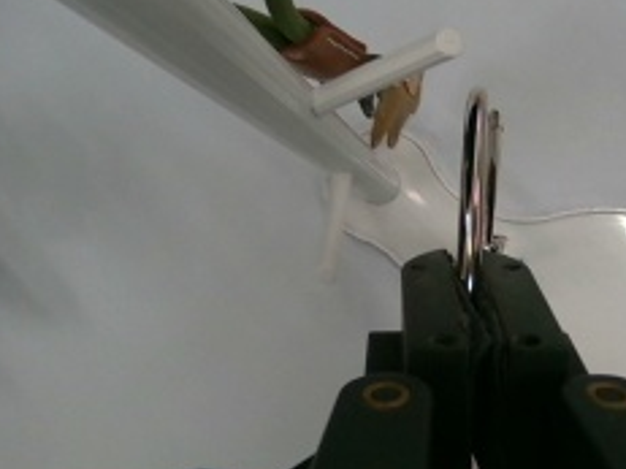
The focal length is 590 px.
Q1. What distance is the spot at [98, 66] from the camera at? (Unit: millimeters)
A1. 373 millimeters

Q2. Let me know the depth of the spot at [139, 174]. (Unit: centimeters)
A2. 35.7 centimeters

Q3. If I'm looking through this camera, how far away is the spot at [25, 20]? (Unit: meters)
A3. 0.393 meters

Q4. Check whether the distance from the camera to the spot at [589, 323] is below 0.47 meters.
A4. yes

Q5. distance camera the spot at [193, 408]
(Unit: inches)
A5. 13.1 inches

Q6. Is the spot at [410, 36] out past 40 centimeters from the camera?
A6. no

